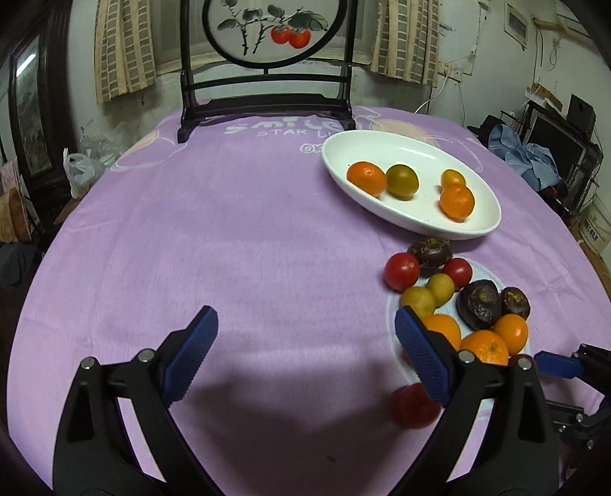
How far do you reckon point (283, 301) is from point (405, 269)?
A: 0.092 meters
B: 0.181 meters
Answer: A: 0.092 meters
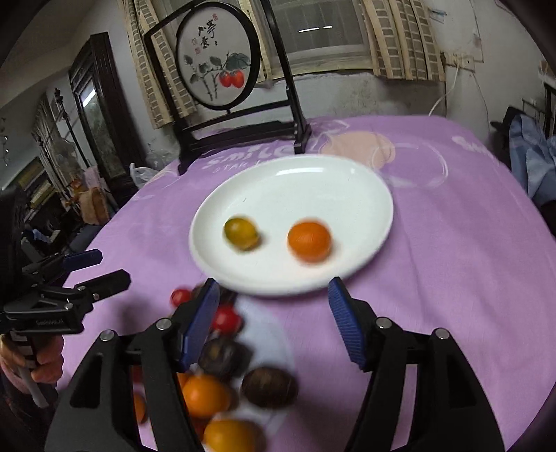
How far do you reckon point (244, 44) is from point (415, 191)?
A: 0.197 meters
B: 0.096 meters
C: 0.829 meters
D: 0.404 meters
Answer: D: 0.404 meters
